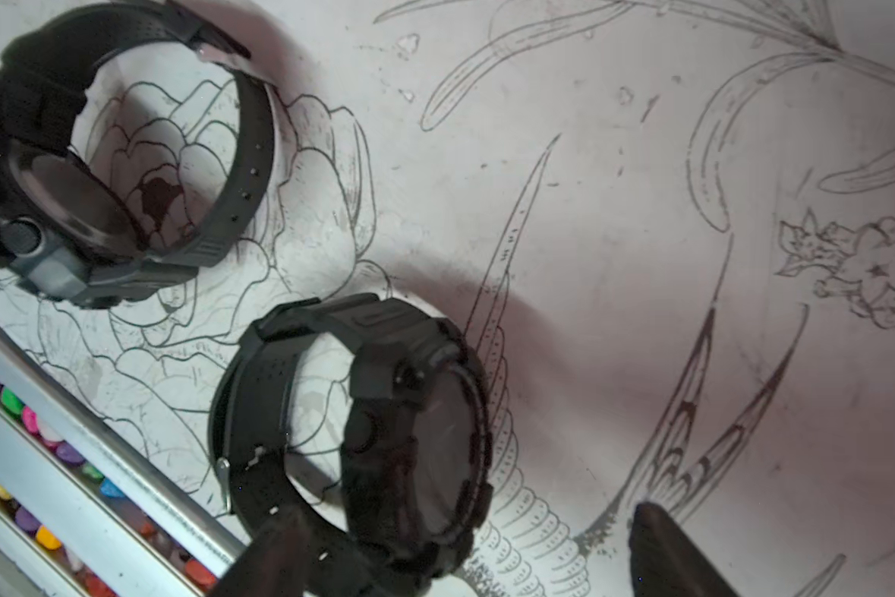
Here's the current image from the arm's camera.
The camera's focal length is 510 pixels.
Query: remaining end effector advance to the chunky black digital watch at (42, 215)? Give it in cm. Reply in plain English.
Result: Looking down the gripper's axis, the fingertips are behind the chunky black digital watch at (42, 215) by 5.3 centimetres.
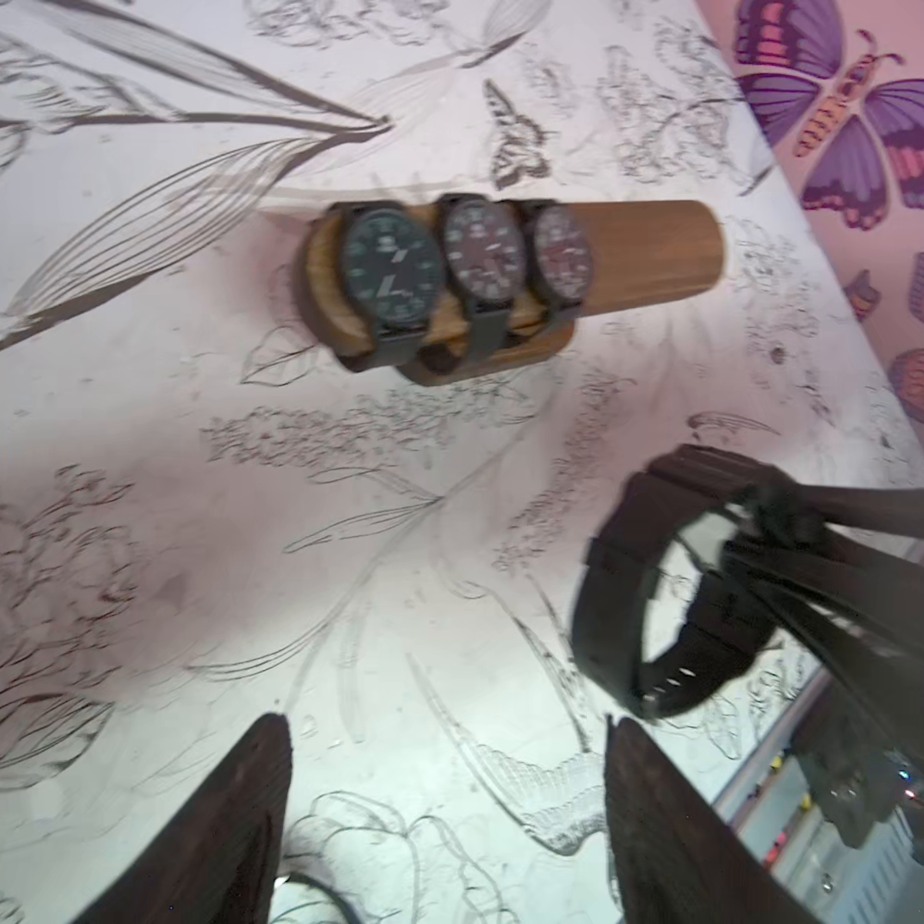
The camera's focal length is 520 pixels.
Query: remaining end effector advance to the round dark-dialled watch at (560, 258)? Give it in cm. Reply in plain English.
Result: Looking down the gripper's axis, the fingertips are behind the round dark-dialled watch at (560, 258) by 17.7 centimetres.
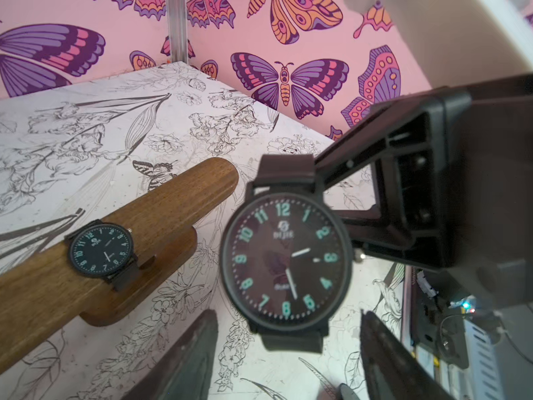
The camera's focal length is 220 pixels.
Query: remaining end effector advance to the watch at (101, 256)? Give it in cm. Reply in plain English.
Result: Looking down the gripper's axis, the fingertips are behind the watch at (101, 256) by 7.4 centimetres.
